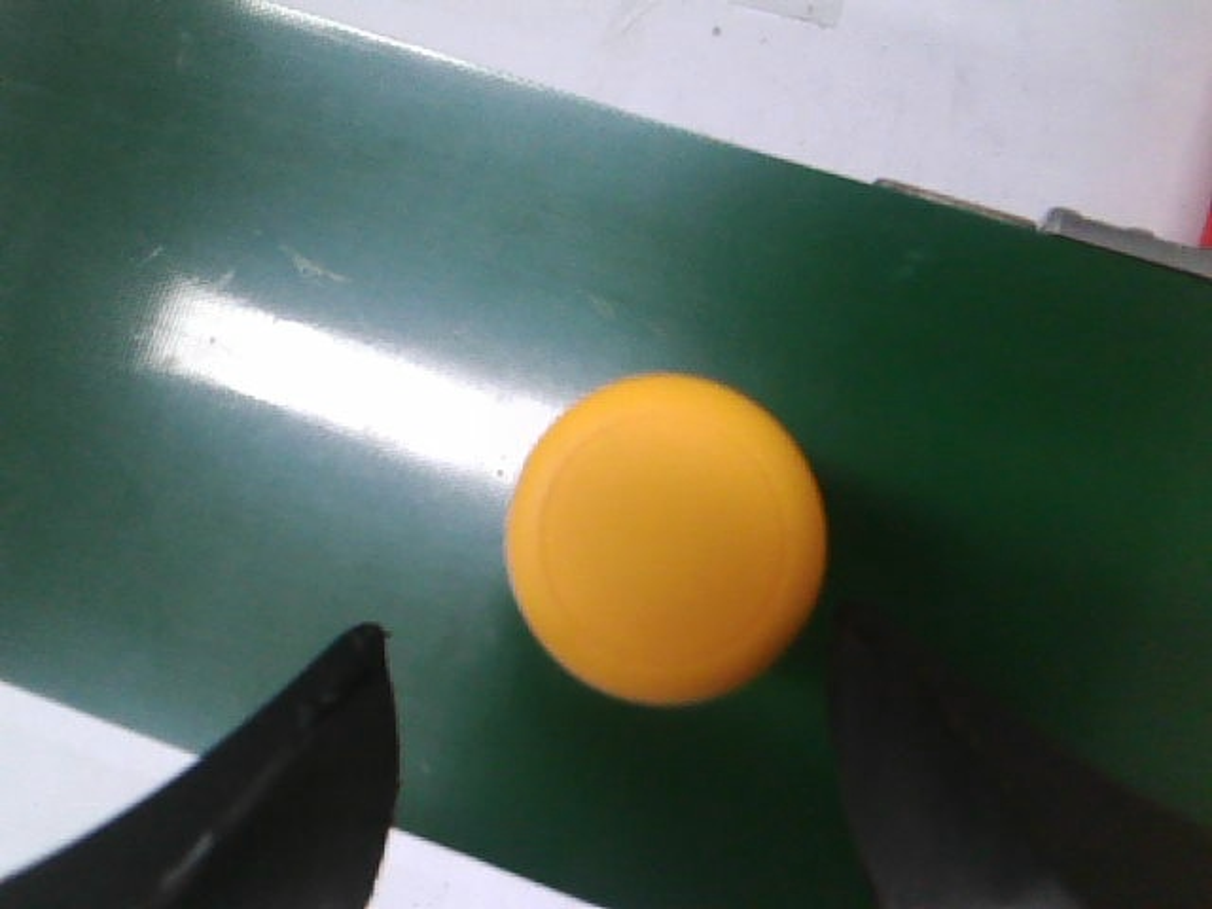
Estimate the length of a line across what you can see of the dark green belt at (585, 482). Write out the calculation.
Real size ≈ 14.4 cm
Edges: (478, 858), (685, 135)
Size in pixels = √((685 - 478)² + (858 - 135)²) = 752 px
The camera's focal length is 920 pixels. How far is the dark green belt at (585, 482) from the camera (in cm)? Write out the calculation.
Distance = focal length · real size / size in pixels = 920 · 14.4 / 752 = 17.6 cm
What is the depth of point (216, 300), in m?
0.187
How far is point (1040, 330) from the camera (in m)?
0.176
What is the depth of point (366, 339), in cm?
18.5
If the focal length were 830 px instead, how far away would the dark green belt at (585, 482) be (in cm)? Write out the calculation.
Distance = focal length · real size / size in pixels = 830 · 14.4 / 752 = 15.9 cm
